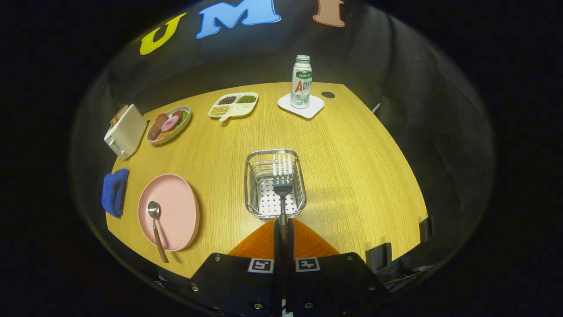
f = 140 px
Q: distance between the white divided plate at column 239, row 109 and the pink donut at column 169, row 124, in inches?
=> 10.7
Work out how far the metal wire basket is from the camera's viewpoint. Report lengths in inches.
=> 9.8
